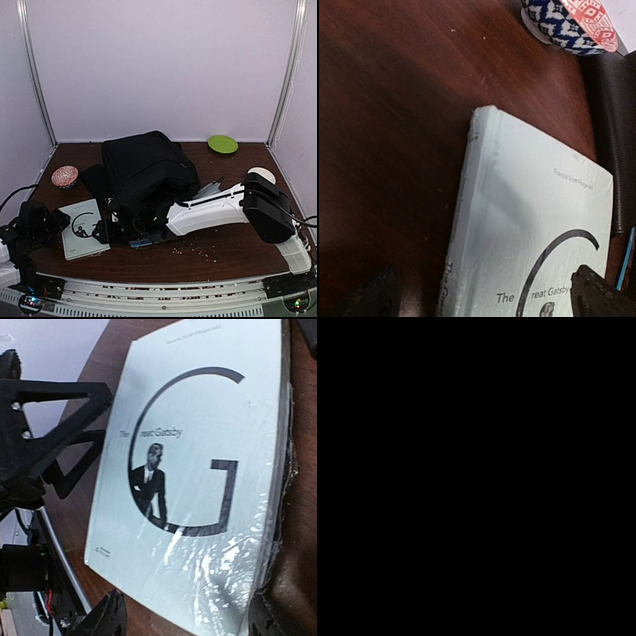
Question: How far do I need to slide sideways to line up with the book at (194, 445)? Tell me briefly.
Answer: About 0.5 cm right.

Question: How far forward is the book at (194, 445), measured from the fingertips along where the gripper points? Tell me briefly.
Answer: The book at (194, 445) is 7.4 cm ahead.

